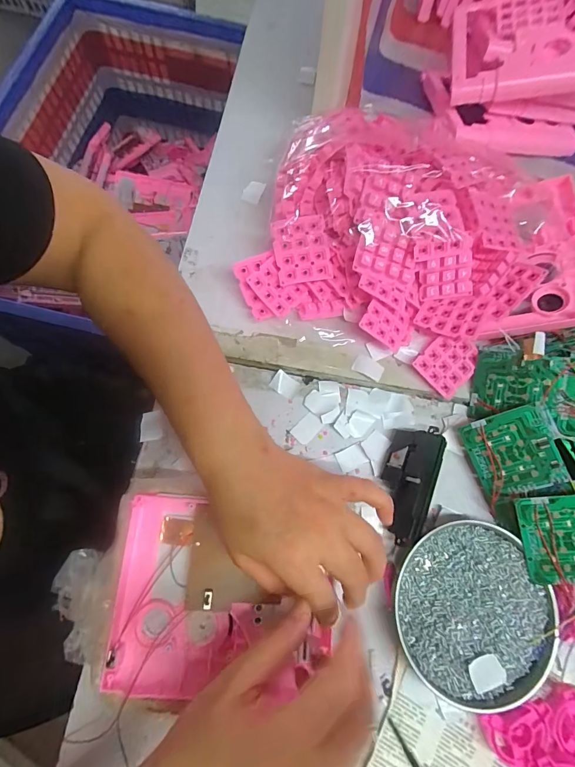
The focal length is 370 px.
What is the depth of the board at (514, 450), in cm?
33.5
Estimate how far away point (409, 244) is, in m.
0.317
